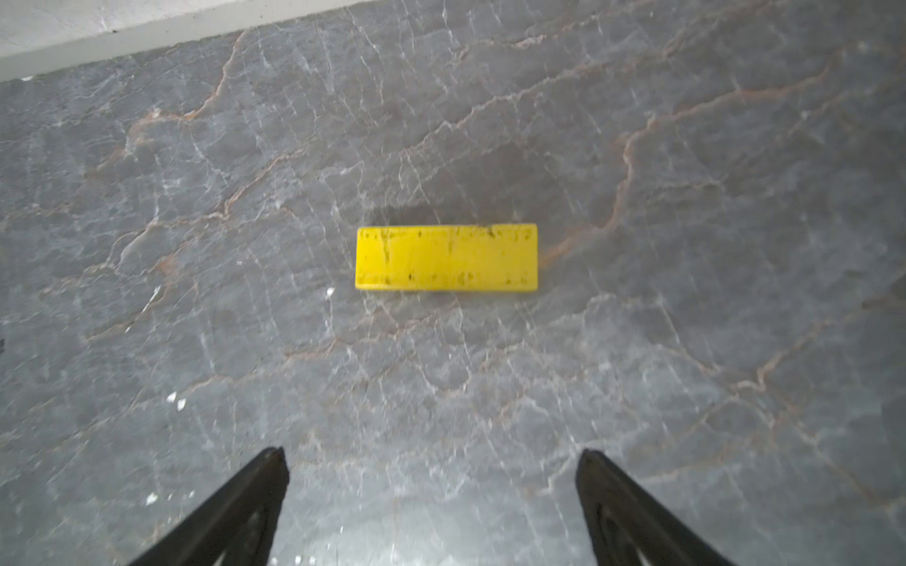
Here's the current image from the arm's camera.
Give me the width of the lone yellow block, please.
A: 0.020 metres B: 0.030 metres
-> B
Looking at this photo, what's the depth of the lone yellow block?
A: 0.156 metres B: 0.346 metres C: 0.232 metres D: 0.516 metres
-> A
I'm curious how long the lone yellow block is.
A: 0.090 metres B: 0.128 metres
-> A
